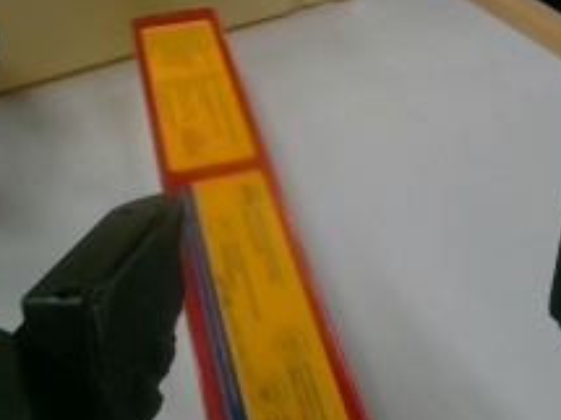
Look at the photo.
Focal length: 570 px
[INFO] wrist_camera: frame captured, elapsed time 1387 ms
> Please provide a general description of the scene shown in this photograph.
A long, narrow red package with yellow panels lies on a plain white surface. A dark gripper finger is visible at the lower left, and a small part of another dark object appears at the right edge. A tan surface is visible at the upper left, and the image is somewhat blurry.
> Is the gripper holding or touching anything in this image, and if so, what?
The gripper does not appear to be grasping anything, although it is not clear whether its left finger is touching the item beside it.
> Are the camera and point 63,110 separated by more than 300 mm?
Yes.
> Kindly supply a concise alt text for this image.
A blurry view past a dark gripper finger of a long red and yellow package on a white surface.
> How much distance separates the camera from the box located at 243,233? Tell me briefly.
Depth: 240 mm.
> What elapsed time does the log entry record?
1387 ms
